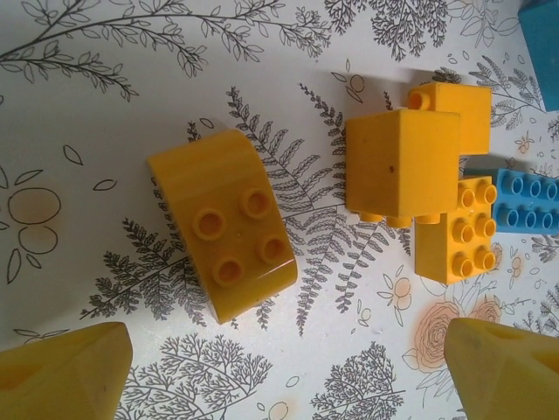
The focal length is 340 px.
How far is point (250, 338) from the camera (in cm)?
13.5
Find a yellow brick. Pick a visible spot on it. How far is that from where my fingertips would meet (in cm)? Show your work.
Where the fingertips would meet: at (289, 335), depth ≈ 9.4 cm
Yellow brick: at (212, 178), depth ≈ 10.4 cm
Ahead = object depth - fingertip depth = 10.4 - 9.4 = 1.0 cm
Right of the fingertips ≈ -2.3 cm
Down from the fingertips ≈ -4.4 cm
Total distance = sqrt(ahead^2 + right^2 + down^2) = sqrt(1.0^2 + (-2.3)^2 + (-4.4)^2) = 5.1 cm
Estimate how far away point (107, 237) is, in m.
0.109
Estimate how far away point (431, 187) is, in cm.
12.7
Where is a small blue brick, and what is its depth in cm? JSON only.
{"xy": [527, 205], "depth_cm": 17.8}
